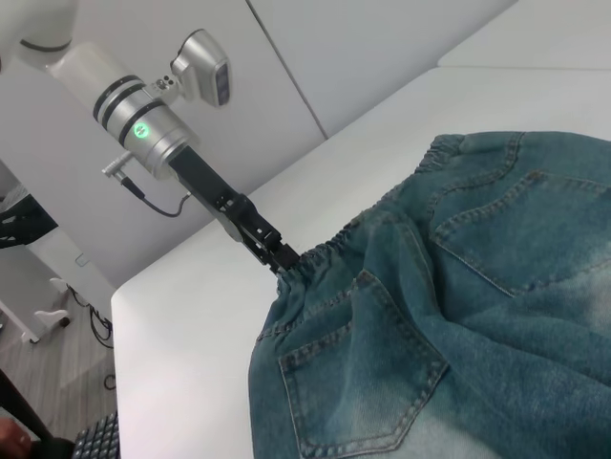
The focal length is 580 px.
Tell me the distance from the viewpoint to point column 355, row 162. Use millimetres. Roughly 730 millimetres.
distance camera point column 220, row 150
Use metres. Roughly 0.809 metres.
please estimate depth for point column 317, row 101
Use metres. Roughly 0.834 metres.
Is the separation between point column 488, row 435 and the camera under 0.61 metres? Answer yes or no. Yes.
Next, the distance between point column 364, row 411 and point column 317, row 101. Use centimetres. Roughly 55.9 centimetres.
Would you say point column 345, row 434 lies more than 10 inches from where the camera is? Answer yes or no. Yes.
